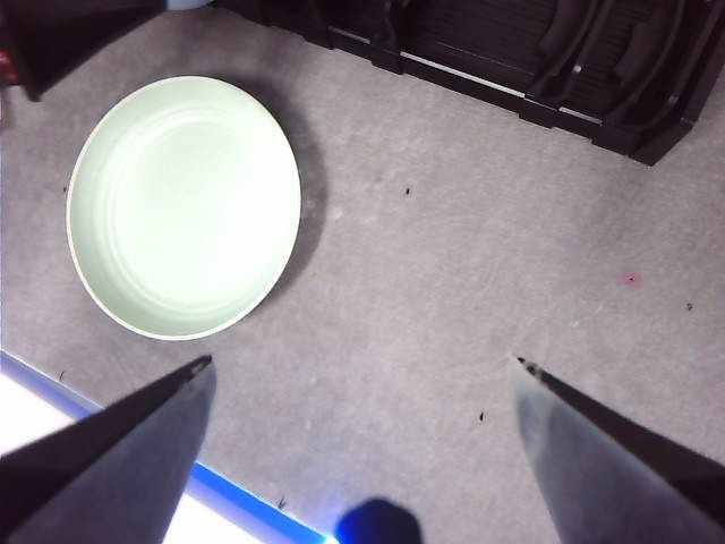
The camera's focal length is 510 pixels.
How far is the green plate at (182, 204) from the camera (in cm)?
39.0
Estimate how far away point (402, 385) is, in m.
0.364
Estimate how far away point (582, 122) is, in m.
0.327
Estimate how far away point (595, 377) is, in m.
0.333
